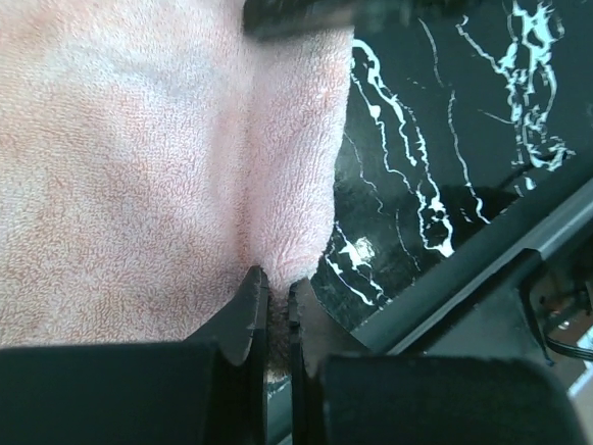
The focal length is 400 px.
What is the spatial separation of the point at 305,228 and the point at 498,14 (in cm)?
22.0

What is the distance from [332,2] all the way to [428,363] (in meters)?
0.133

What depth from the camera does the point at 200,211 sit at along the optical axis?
0.155m

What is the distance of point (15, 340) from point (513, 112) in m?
0.302

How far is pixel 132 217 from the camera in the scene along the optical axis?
0.496ft

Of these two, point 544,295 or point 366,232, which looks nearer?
point 366,232

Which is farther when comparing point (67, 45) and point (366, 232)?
point (366, 232)

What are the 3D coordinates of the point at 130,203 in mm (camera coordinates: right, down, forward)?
(-64, -7, 151)

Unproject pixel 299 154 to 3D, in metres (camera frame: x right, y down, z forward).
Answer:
(0.001, -0.023, 0.138)

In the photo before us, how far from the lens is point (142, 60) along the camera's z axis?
0.510 ft

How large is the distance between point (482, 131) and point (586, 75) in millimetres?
112

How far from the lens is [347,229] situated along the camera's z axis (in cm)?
21.9

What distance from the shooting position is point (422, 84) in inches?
9.18

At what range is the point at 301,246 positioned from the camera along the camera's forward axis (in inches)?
5.06

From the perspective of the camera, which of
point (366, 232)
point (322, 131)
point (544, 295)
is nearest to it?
point (322, 131)

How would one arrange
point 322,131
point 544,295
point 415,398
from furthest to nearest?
point 544,295, point 322,131, point 415,398

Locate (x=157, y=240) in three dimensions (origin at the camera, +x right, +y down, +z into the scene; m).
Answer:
(-0.054, 0.007, 0.153)

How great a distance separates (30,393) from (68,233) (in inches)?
5.29

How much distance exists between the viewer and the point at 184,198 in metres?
0.155

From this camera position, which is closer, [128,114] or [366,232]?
[128,114]

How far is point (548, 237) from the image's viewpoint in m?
0.291

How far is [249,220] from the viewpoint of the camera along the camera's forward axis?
143 millimetres

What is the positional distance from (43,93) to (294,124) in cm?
9.4
